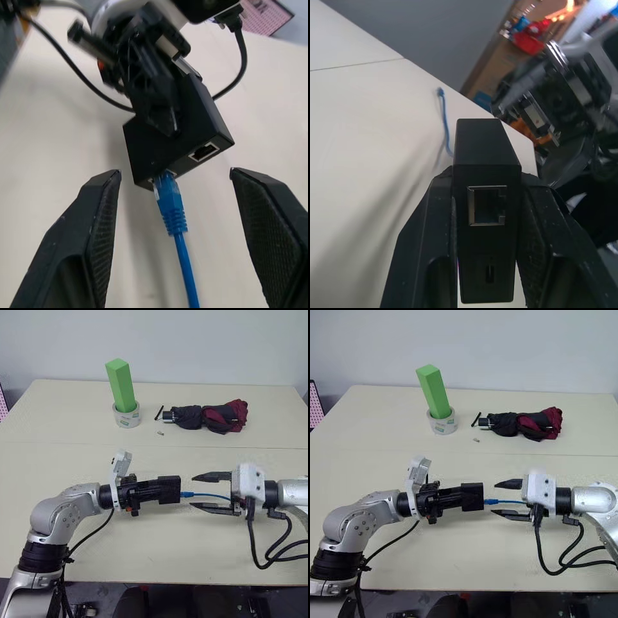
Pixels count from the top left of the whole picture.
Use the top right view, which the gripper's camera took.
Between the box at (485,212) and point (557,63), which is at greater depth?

Point (557,63).

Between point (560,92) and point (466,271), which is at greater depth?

Point (560,92).

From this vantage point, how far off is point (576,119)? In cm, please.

17.8 cm.

